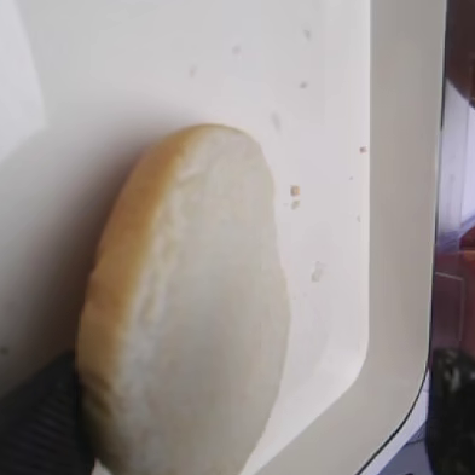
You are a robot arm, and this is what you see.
(1) How far does the TCP still need to travel forward to reach the level of the glossy cream tray located at column 233, row 65? Give it in cm. Round it.
Solution: Roughly 7 centimeters.
